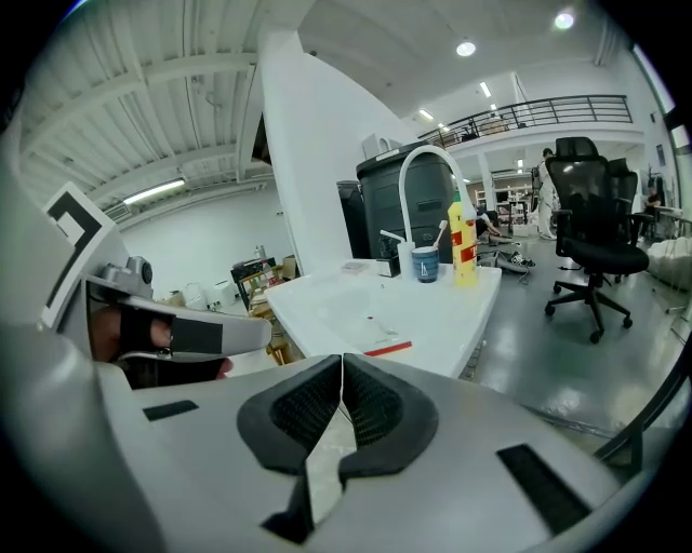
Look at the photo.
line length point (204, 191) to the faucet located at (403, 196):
455.6 cm
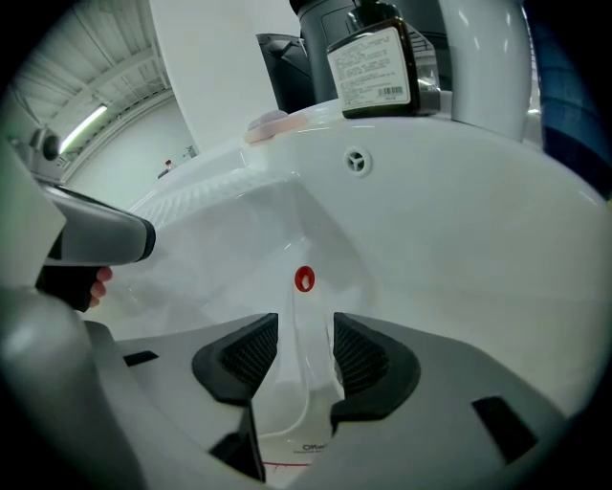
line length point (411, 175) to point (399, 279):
8.7 cm
